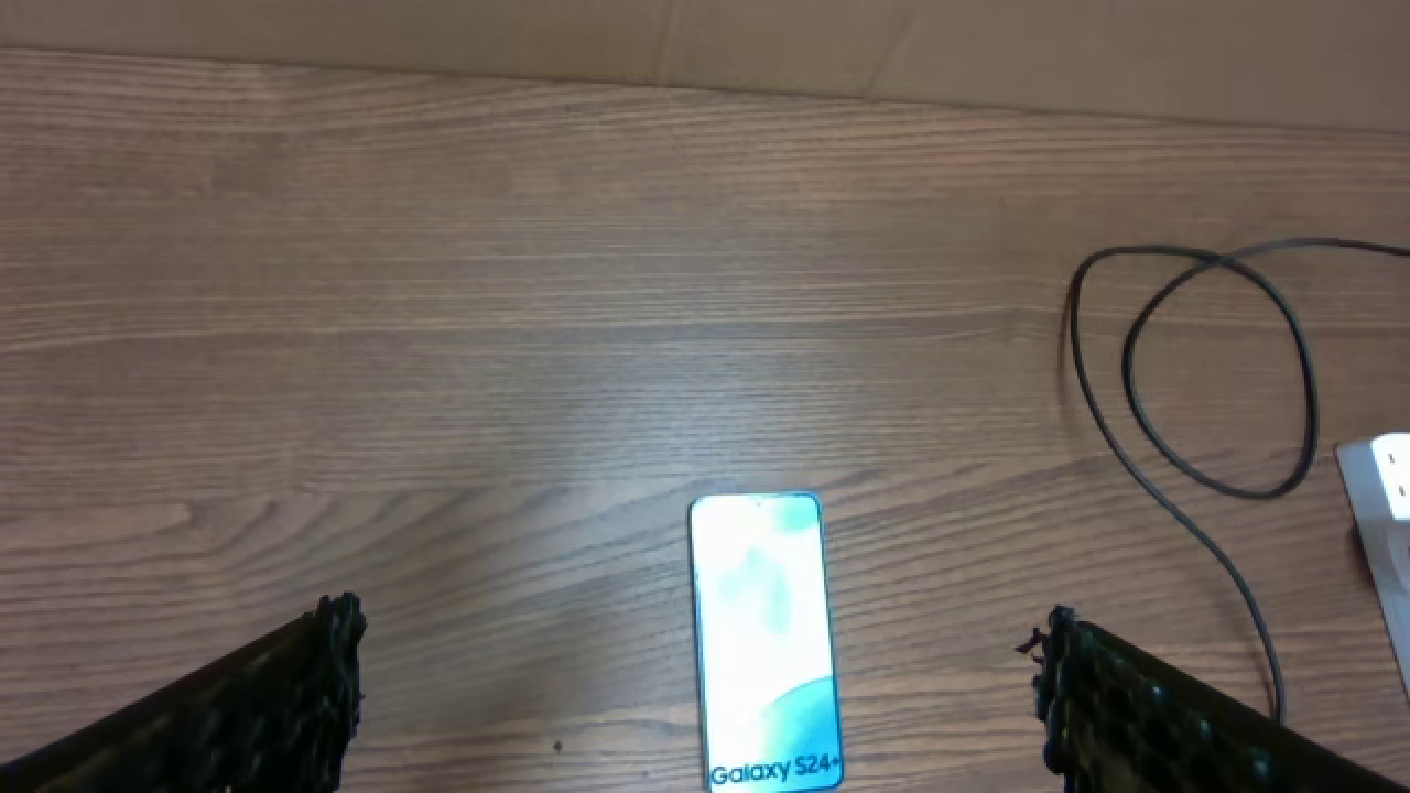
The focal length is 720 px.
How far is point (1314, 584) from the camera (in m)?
0.474
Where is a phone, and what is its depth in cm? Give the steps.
Location: (772, 723)
Endpoints: (698, 648), (830, 638)
Span in the image = √((830 - 698)² + (648 - 638)²) = 132 px
Physical span ≈ 7.3 cm
Distance = focal length · physical span / span in the image = 720 · 7.3 / 132 = 39.8 cm
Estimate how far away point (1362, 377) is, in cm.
52.1
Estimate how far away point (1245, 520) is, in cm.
47.4
